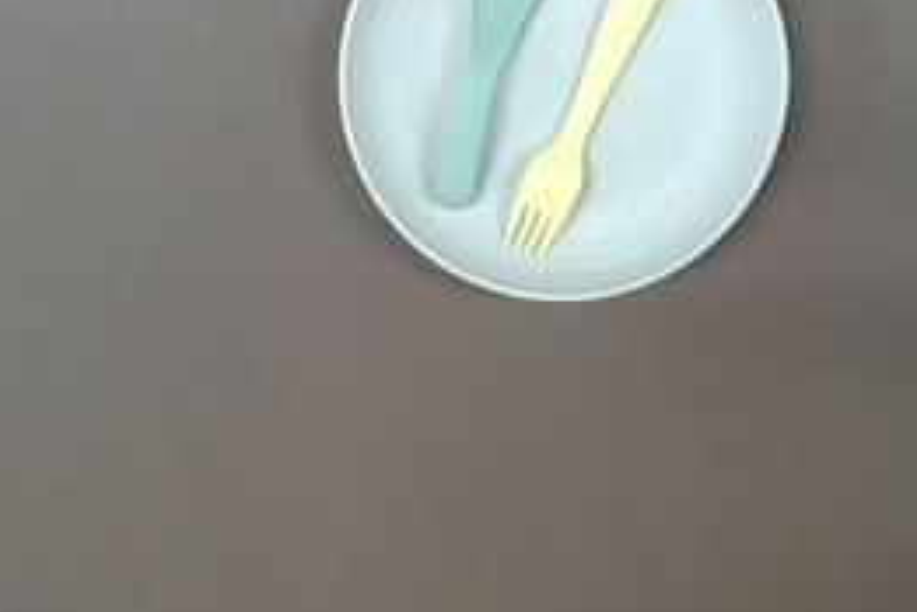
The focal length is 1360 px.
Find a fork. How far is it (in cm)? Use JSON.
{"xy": [589, 89], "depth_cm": 61.8}
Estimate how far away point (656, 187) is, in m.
0.629
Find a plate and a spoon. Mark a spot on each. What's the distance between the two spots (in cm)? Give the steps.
Plate: at (726, 103), depth ≈ 62.0 cm
Spoon: at (491, 33), depth ≈ 61.4 cm
Offset across the image ≈ 11.1 cm
Depth offset = 62.0 − 61.4 = 0.6 cm
Straight-line distance = √(offset across the image² + depth offset²) = √(11.1² + 0.6²) = 11.1 cm
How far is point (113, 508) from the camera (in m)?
0.668
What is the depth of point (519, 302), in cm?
64.6
